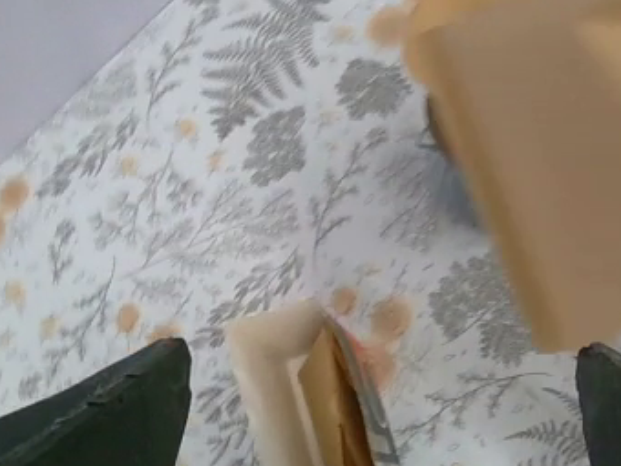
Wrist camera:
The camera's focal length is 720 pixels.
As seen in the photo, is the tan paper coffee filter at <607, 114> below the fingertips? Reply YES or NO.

NO.

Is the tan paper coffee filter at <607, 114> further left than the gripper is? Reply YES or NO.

NO.

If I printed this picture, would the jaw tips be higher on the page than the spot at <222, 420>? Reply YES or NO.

YES.

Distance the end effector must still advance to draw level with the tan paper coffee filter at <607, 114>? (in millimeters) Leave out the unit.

51

